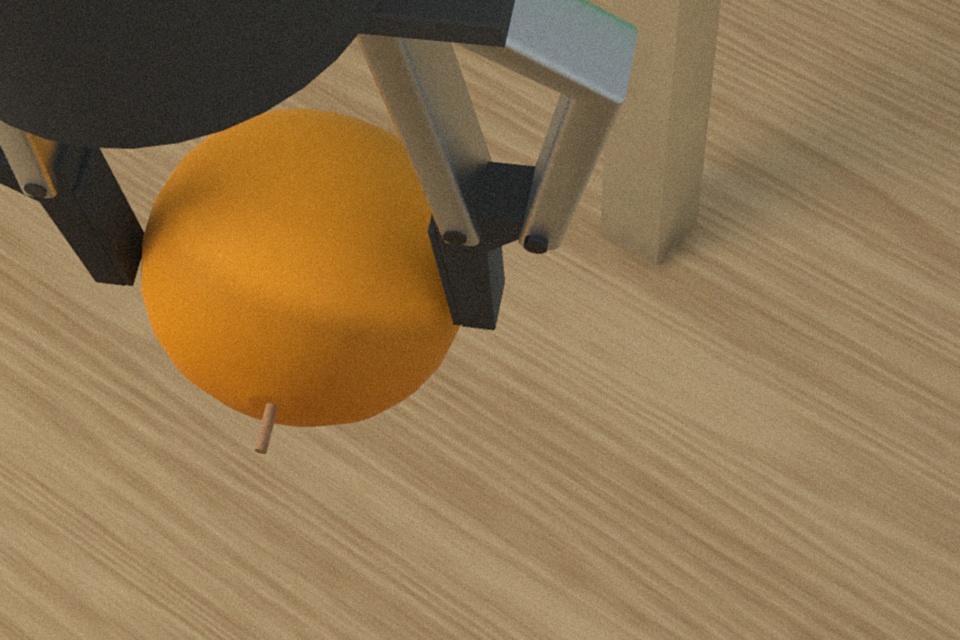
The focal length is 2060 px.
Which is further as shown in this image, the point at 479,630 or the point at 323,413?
the point at 479,630

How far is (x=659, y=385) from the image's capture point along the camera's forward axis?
1673 mm

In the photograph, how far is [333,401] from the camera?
0.415m

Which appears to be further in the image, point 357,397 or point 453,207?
point 357,397

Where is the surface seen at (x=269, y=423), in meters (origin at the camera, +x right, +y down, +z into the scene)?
(-0.043, 0.021, 0.416)

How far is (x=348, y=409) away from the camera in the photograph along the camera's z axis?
1.375ft

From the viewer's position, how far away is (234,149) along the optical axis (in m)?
0.410

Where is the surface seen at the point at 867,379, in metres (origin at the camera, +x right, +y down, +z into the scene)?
(0.316, 0.048, 1.675)

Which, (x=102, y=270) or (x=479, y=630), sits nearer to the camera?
(x=102, y=270)

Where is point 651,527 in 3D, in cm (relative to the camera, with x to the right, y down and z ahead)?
(13.2, 16.0, 158.3)

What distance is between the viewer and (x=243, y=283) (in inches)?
15.72

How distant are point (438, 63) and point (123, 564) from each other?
127.2 cm

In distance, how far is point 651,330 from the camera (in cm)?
171.0

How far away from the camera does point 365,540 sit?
62.11 inches

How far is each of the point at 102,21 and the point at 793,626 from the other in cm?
130.8

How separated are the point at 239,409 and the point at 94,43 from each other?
0.157 m

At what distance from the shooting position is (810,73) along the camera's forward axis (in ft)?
6.262

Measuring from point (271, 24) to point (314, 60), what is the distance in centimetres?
1.5

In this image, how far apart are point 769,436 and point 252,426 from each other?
413 mm

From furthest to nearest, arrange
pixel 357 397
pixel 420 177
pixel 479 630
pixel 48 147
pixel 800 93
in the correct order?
pixel 800 93, pixel 479 630, pixel 357 397, pixel 48 147, pixel 420 177

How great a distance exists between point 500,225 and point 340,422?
0.073 meters

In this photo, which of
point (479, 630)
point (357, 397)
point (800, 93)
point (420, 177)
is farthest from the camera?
point (800, 93)

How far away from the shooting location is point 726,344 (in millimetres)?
1700
